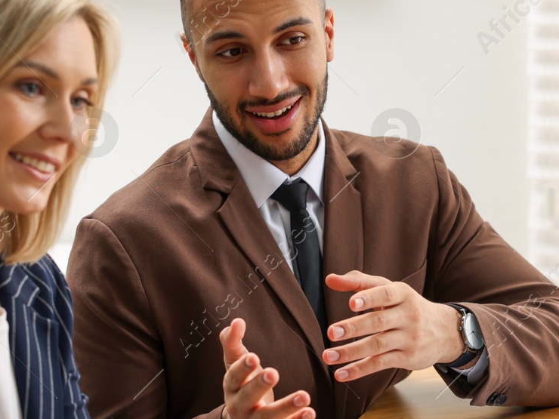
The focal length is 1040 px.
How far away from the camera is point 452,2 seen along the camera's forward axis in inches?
111

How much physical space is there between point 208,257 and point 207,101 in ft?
4.63

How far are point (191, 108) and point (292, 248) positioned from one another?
1.36m

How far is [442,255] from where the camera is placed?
6.00 ft

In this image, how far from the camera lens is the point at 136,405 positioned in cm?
149

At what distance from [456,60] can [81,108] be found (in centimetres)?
180

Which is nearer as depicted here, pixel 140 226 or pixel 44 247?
pixel 44 247

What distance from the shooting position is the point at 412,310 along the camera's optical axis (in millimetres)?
1393

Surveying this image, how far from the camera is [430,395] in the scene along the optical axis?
5.45 ft

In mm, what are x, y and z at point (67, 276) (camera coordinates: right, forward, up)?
(-332, 1613, -105)

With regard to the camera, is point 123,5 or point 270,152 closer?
point 270,152

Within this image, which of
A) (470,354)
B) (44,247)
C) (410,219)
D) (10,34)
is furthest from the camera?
(410,219)

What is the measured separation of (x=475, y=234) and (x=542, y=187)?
1.04 metres

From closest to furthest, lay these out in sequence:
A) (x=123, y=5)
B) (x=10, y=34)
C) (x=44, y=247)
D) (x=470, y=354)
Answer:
(x=10, y=34), (x=44, y=247), (x=470, y=354), (x=123, y=5)

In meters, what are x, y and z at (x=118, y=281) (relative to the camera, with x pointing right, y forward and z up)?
(-0.24, 1.55, -0.11)

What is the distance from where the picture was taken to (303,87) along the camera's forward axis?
174 cm

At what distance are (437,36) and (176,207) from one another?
142 centimetres

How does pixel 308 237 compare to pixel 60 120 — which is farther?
pixel 308 237

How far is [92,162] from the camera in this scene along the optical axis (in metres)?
3.00

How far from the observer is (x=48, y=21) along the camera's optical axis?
108 cm

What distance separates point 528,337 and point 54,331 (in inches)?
28.1

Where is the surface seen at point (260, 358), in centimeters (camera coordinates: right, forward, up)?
(-3, 156, -23)

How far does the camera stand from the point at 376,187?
1.78 metres
